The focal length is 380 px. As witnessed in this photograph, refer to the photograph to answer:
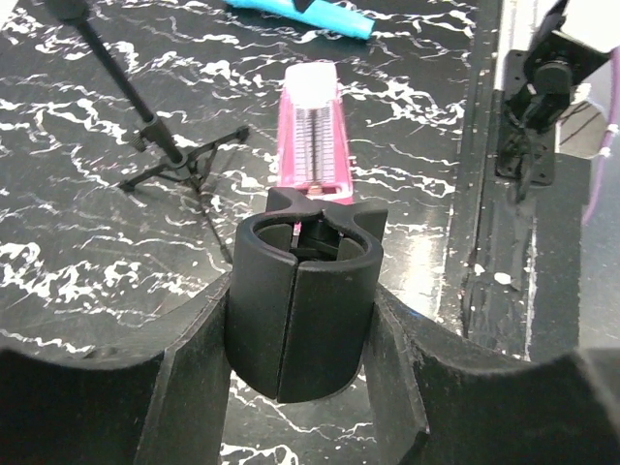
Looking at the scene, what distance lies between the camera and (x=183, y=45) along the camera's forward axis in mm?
557

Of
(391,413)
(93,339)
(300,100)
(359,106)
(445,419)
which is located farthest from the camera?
(359,106)

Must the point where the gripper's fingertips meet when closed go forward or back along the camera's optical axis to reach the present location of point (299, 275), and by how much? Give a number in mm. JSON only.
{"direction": "back", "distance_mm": 50}

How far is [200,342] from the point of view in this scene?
0.088m

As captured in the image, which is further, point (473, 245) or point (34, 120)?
point (34, 120)

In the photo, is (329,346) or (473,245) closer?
(329,346)

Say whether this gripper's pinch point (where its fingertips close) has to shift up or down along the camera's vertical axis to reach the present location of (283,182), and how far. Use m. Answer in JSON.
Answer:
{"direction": "up", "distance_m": 0.074}

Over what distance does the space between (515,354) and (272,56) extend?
0.496 m

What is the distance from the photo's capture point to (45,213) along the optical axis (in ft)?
1.585

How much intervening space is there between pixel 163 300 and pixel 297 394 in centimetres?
37.4

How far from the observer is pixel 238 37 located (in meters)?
0.557

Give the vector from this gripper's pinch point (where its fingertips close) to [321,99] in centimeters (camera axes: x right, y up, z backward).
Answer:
(1.6, 12.3, -14.2)

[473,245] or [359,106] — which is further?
[359,106]

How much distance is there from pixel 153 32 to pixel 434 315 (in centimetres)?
56.3

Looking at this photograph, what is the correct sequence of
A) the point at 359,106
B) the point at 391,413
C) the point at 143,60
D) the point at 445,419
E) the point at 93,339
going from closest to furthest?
1. the point at 445,419
2. the point at 391,413
3. the point at 93,339
4. the point at 359,106
5. the point at 143,60

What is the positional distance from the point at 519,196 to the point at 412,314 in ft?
1.458

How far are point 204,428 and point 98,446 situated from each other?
45mm

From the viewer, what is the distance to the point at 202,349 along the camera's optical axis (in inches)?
3.55

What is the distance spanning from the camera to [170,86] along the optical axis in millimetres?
535

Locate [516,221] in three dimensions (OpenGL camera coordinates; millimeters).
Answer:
(262, 18, -461)

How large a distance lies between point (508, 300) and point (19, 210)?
615 millimetres

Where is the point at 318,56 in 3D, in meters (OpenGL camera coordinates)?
(0.022, 0.257, -0.542)

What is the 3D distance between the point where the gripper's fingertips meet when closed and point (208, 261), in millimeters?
327

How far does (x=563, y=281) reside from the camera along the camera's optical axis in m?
0.436

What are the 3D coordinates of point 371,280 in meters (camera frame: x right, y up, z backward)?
(0.020, -0.013, -0.109)

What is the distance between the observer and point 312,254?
0.140 meters

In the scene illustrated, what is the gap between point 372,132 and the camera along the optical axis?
19.78 inches
